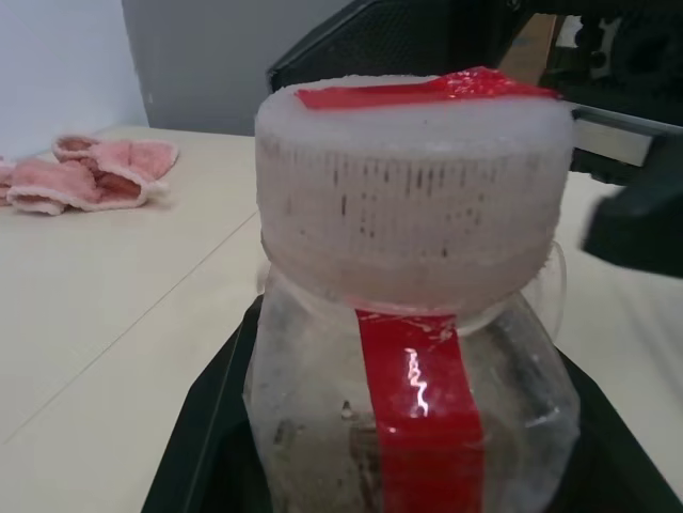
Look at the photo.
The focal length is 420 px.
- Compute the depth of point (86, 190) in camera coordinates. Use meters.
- 0.466 m
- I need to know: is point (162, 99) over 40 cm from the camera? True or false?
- True
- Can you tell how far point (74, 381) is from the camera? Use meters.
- 0.256 m
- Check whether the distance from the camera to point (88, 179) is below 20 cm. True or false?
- False
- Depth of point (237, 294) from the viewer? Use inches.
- 13.1 in
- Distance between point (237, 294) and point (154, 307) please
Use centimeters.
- 6.2 cm
